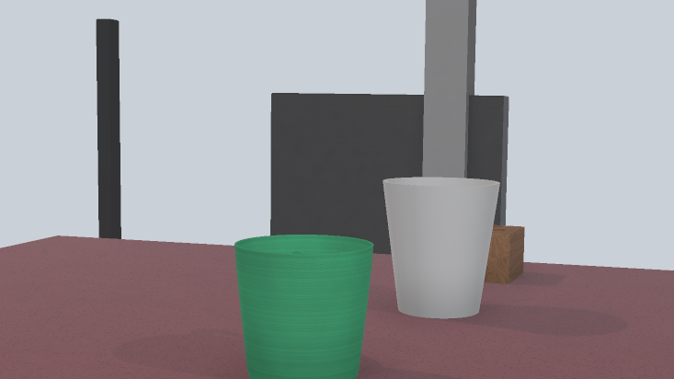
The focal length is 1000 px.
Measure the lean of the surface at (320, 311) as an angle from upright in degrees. 6
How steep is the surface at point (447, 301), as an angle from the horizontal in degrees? 82
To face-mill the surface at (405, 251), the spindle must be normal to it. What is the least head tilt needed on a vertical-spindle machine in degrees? 82
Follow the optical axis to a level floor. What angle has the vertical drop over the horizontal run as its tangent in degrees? 5
